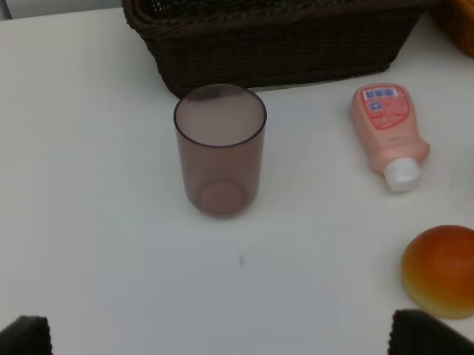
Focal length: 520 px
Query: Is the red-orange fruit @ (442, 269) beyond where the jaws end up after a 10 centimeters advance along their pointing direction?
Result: Yes
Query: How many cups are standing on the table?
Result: There is one cup.
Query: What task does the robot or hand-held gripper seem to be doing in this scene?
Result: Picking up tabletop objects
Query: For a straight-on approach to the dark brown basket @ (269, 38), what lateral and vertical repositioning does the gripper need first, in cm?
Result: Right by 5.7 centimeters, up by 2.9 centimeters
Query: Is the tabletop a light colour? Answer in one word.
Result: Yes
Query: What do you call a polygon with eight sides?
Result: An octagon
